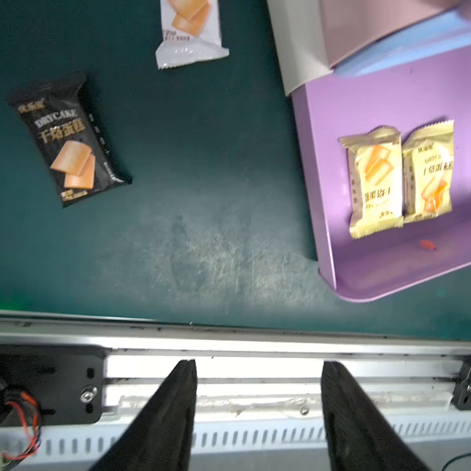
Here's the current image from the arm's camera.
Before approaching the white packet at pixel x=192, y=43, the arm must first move 51 millimeters to the left and 116 millimeters up.
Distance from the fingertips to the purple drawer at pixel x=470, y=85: 299 millimeters.
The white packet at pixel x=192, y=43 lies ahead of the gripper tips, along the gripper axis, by 173 millimeters.
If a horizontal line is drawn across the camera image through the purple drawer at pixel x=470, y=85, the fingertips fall below it.
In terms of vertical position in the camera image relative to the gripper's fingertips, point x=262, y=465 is further down.
